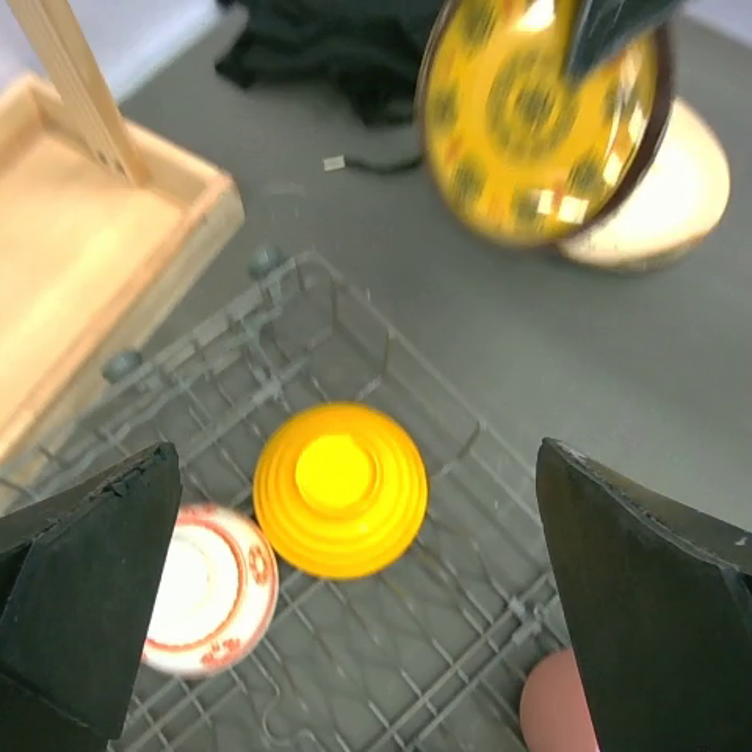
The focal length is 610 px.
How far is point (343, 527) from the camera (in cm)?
40.2
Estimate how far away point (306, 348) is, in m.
0.500
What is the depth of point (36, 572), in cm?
8.5
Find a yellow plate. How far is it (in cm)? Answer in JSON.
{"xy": [340, 473], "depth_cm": 40.4}
